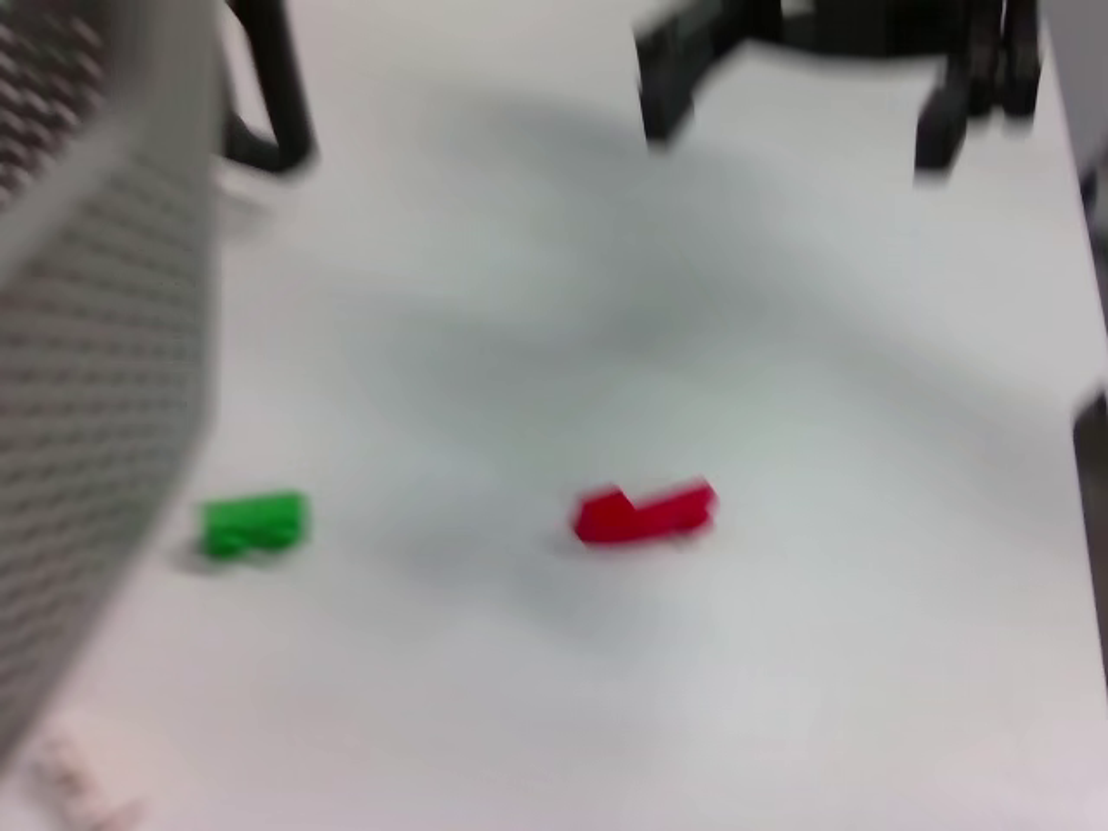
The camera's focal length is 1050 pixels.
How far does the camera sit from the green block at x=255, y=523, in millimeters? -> about 319 millimeters
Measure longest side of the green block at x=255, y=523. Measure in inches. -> about 1.2 inches
